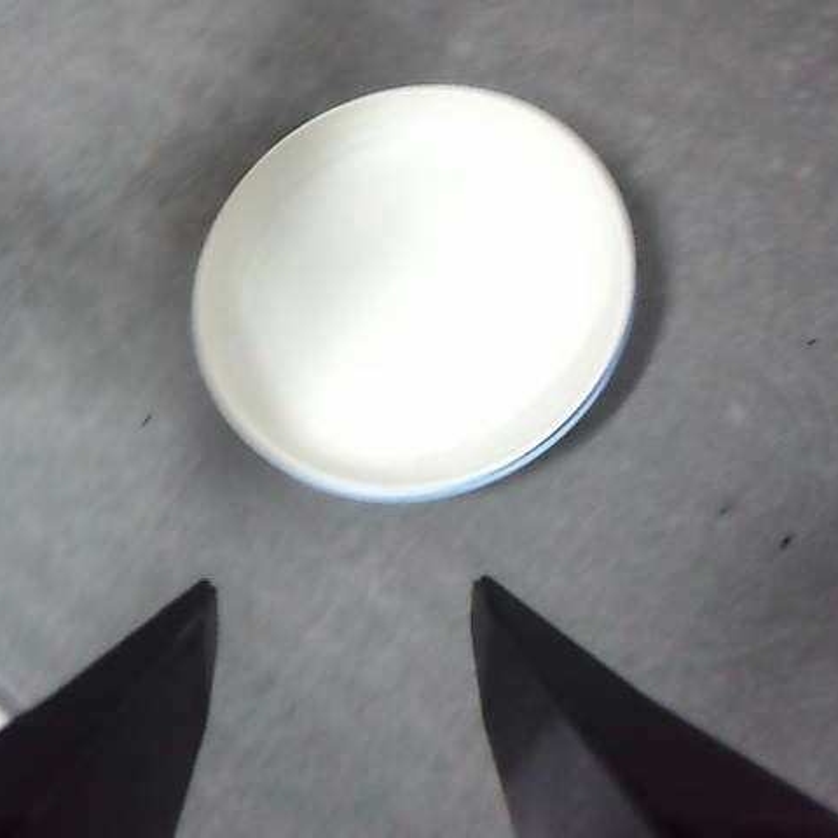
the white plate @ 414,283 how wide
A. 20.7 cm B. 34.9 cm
A
